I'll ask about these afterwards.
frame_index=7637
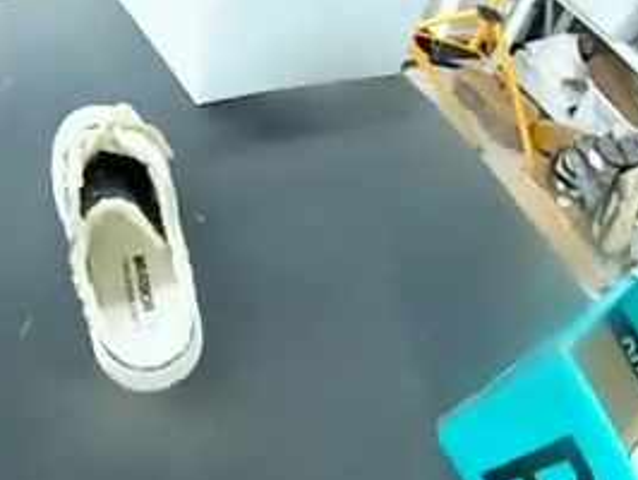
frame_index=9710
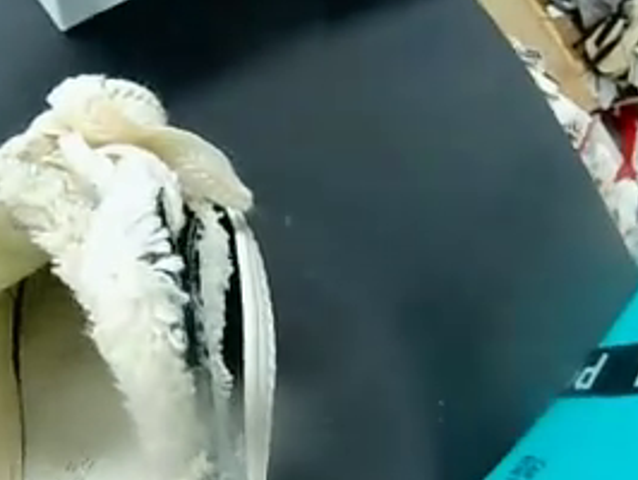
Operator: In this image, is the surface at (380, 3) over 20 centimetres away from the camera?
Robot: Yes
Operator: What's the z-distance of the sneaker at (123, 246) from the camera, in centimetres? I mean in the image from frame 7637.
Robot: 36.0
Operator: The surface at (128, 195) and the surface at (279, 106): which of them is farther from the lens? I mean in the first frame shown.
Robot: surface at (279, 106)
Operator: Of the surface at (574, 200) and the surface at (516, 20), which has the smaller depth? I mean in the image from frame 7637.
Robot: surface at (574, 200)
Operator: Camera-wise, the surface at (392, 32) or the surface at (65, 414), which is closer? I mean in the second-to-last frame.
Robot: surface at (65, 414)
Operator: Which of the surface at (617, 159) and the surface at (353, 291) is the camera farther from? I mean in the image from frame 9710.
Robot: surface at (617, 159)
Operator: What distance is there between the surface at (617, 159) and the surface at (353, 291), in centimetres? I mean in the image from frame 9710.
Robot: 137.7
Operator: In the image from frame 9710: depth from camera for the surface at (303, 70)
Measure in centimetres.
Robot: 31.3
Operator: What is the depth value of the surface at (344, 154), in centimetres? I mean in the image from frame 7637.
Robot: 53.3
